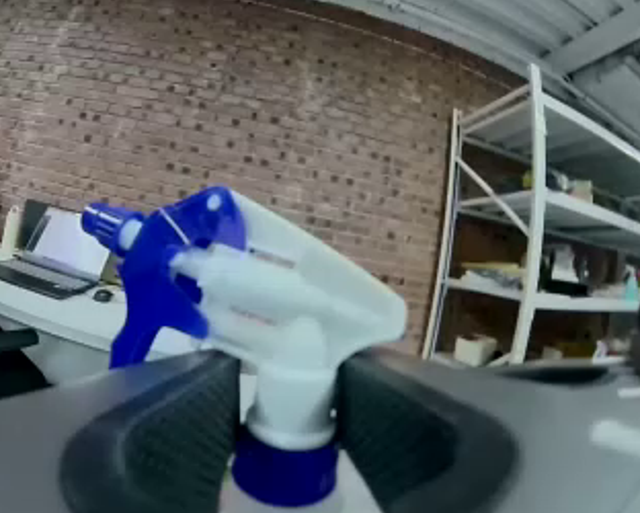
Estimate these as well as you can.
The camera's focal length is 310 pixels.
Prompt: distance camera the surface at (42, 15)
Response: 0.96 m.

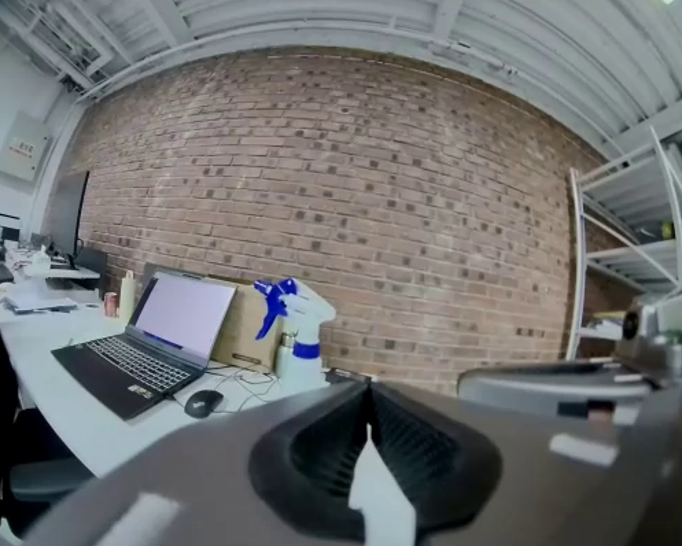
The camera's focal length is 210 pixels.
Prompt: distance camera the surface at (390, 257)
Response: 0.81 m.

